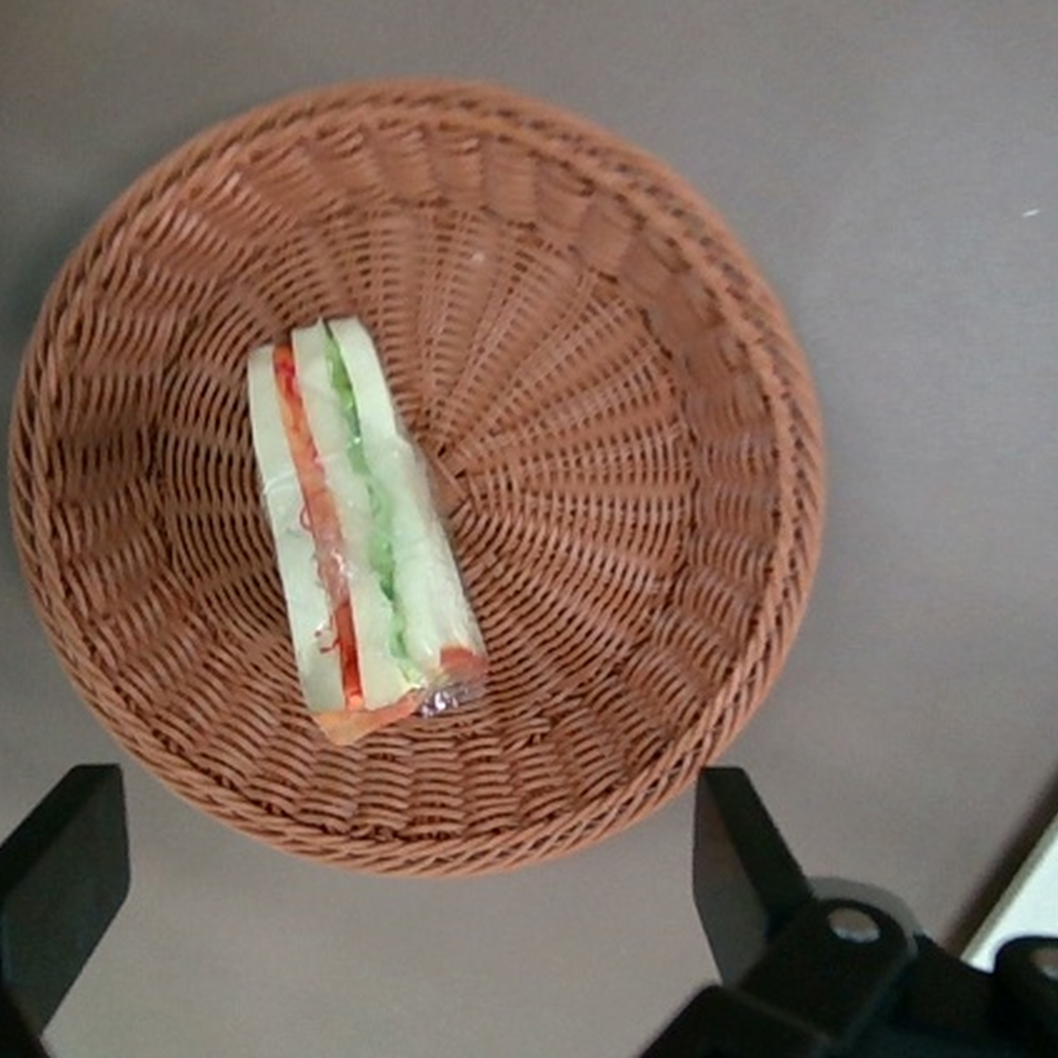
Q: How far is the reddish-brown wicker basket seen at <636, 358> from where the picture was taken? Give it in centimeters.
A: 37.0
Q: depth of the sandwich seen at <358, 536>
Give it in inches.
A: 12.2
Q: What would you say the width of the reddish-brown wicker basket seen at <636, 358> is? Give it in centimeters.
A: 28.9
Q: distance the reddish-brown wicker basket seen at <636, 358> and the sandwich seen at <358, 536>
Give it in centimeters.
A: 13.1
